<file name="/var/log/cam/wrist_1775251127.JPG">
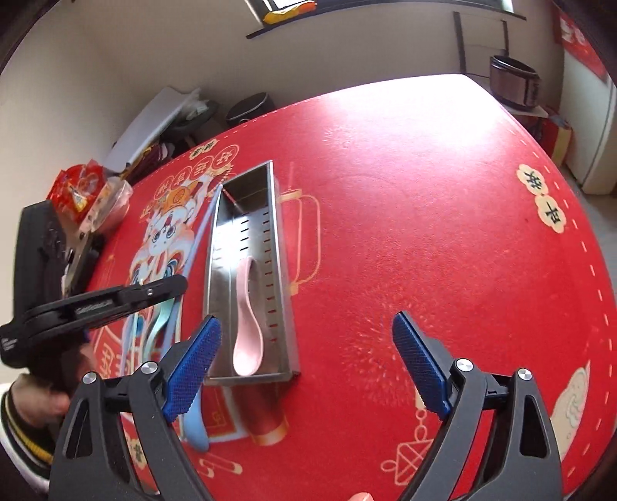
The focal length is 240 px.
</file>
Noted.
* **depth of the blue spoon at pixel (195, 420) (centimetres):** 20.0
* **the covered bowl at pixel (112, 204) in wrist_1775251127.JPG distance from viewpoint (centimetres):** 52.1
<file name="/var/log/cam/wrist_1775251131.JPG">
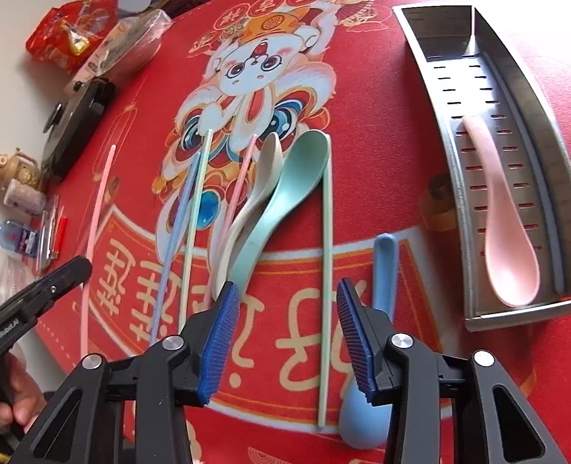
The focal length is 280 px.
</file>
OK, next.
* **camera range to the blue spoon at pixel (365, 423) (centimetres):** 13.6
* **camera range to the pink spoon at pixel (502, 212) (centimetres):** 14.0
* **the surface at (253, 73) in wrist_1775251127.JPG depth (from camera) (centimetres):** 93.4
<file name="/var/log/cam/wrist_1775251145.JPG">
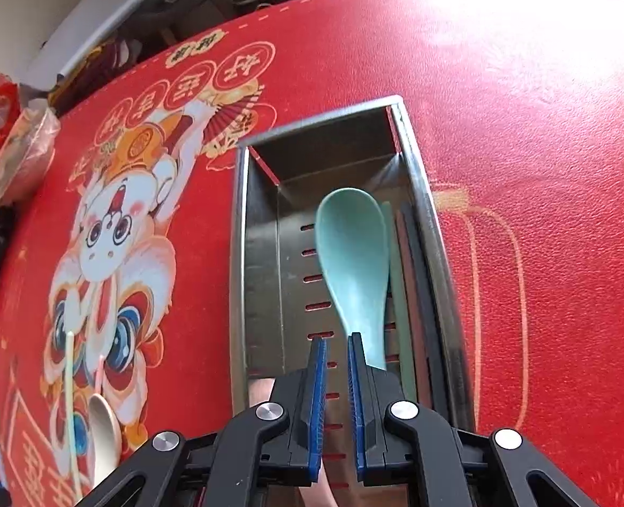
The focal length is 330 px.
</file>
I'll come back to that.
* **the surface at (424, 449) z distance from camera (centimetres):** 5.9
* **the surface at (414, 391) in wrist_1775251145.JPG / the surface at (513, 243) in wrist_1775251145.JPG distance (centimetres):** 9.1
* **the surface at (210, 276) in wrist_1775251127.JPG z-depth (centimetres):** 25.7
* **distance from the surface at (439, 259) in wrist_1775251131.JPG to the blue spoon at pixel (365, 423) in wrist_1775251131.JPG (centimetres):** 11.5
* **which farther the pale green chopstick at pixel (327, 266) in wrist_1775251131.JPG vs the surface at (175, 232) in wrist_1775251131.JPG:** surface at (175, 232) in wrist_1775251131.JPG
